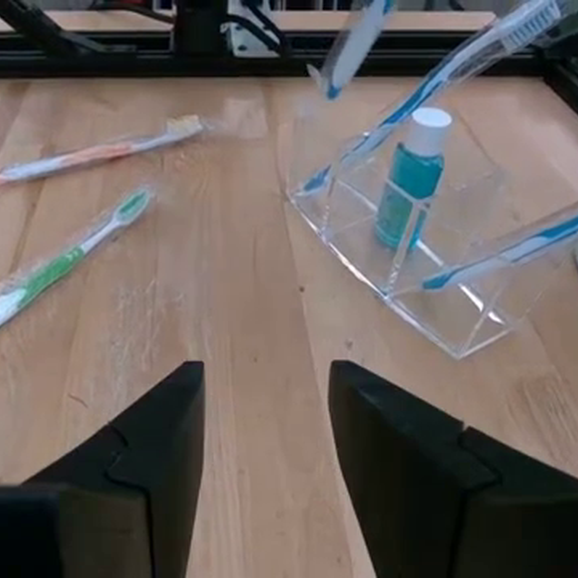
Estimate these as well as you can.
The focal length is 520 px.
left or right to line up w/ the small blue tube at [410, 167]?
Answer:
Right
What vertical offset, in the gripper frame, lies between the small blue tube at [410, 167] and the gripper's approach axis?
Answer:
1.6 cm up
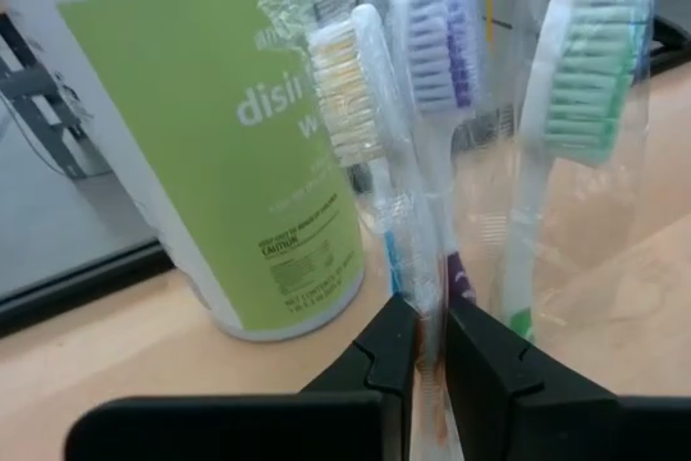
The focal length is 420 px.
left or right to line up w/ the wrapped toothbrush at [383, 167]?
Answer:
Left
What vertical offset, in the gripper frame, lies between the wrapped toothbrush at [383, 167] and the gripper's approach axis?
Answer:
3.9 cm up
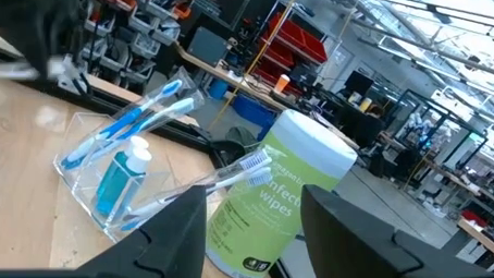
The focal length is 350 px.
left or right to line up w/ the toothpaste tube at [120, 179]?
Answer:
Left
